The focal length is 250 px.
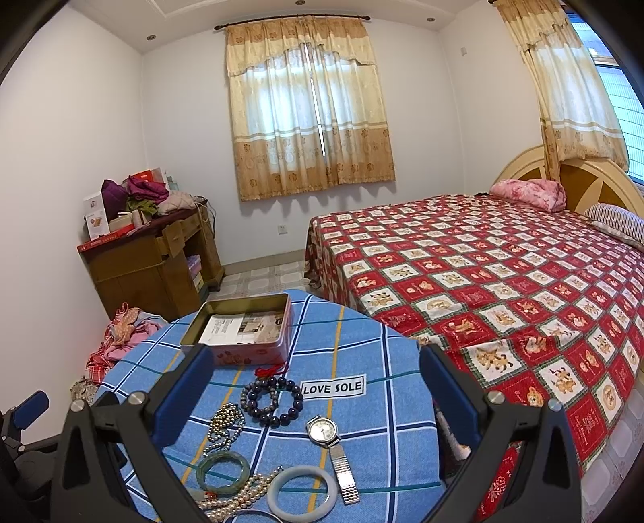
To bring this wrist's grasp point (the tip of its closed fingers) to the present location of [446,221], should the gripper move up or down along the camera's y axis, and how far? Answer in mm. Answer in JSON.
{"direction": "up", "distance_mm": 291}

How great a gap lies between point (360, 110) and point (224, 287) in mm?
2126

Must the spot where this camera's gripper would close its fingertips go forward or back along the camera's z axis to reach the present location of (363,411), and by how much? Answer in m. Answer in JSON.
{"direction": "forward", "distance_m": 0.143}

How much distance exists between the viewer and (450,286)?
51.0cm

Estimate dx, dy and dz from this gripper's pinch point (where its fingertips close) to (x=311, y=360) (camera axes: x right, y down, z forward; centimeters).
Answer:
(-0.6, 10.2, 25.4)

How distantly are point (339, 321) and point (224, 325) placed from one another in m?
0.248

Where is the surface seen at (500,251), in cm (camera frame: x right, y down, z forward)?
(63.1, -7.8, 66.0)

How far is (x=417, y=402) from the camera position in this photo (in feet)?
0.846

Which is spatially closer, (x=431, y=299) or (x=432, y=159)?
(x=431, y=299)

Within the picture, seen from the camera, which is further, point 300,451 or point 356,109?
point 356,109

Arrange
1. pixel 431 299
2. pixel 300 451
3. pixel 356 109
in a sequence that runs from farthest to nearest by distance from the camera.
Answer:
pixel 356 109 > pixel 431 299 > pixel 300 451

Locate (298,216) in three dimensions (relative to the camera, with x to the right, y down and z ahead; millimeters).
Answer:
(-160, -563, 2352)

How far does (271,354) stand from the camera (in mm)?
380

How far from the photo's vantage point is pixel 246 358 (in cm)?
38.7

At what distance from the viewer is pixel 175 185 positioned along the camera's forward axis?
6.362 feet

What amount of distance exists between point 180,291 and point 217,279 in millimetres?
811

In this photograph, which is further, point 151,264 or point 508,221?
point 151,264

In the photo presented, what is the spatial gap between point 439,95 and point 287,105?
169.0 centimetres

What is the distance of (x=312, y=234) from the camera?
1.488 meters

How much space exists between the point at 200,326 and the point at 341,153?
2.048 m

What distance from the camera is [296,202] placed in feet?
7.519

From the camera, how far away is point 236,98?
69.18 inches

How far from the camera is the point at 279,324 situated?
48.2 cm

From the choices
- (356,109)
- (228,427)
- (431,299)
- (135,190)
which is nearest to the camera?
(228,427)

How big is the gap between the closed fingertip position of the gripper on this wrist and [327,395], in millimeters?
226

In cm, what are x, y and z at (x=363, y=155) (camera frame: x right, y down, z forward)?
(46.9, -113.8, 213.4)

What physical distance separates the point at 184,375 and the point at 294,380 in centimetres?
29.9
